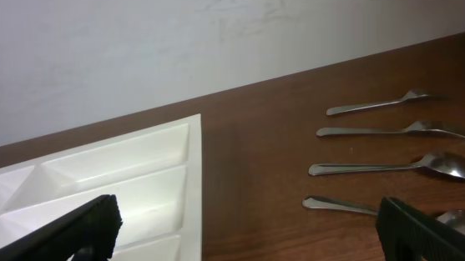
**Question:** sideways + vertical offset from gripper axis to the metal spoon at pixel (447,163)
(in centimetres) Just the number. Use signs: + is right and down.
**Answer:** [21.8, 10.3]

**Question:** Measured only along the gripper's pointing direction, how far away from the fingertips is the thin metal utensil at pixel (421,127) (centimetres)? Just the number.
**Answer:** 24.8

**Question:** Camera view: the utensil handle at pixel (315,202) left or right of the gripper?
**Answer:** right

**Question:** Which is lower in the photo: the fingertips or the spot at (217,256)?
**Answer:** the spot at (217,256)

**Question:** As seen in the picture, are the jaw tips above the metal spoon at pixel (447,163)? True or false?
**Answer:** false

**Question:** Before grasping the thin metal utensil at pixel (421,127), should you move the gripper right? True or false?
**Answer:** true

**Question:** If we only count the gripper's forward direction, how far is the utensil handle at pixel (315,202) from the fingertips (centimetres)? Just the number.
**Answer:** 15.7

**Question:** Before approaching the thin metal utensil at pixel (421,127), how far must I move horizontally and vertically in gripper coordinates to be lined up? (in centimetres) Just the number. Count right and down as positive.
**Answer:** [23.4, 10.0]

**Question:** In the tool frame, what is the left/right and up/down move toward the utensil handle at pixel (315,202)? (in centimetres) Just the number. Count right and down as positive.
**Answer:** [7.7, 14.5]

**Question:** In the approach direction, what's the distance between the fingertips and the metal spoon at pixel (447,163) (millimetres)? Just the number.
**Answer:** 171

